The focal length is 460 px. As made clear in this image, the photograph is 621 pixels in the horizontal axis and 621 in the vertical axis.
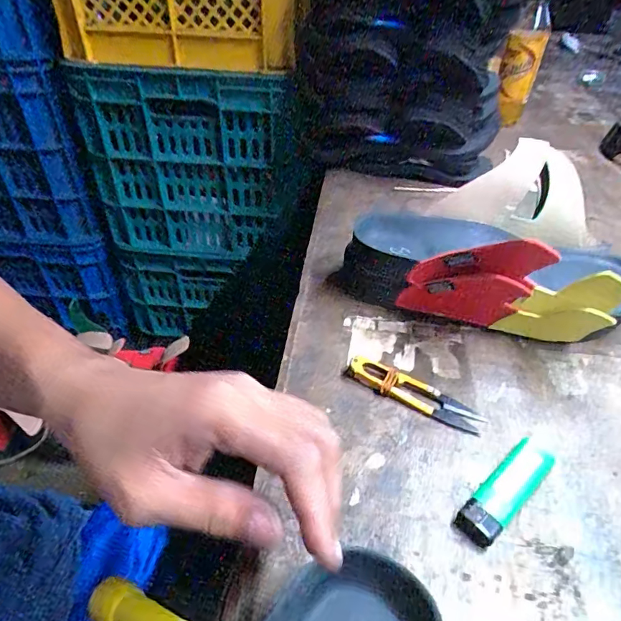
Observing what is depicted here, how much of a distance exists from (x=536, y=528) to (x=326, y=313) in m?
0.22

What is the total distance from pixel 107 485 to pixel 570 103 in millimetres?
944

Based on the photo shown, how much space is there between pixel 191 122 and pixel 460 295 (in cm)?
49.3

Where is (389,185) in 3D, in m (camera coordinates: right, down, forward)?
(0.101, -0.159, 0.589)

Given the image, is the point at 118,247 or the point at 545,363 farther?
the point at 118,247

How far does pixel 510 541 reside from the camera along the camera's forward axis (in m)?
0.27

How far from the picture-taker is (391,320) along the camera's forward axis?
405 mm

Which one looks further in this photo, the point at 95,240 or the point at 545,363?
the point at 95,240

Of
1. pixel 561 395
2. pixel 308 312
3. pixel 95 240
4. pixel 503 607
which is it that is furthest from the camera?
pixel 95 240

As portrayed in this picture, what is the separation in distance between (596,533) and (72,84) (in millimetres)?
757

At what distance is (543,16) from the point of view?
677mm

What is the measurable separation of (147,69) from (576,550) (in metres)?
0.69

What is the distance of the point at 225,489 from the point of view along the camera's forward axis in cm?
19.8

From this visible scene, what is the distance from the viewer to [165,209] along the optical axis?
77.1 centimetres

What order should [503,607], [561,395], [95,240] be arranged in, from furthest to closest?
[95,240] → [561,395] → [503,607]

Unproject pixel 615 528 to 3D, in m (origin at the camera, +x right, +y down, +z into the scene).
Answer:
(0.180, 0.129, 0.274)

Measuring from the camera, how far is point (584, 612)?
0.24 meters

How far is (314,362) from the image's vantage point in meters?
0.36

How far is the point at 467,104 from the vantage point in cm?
50.5

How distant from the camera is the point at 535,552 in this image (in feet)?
0.86

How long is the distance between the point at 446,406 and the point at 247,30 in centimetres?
51.3

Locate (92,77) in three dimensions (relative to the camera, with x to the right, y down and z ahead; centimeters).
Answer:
(-29.4, -31.4, 62.7)
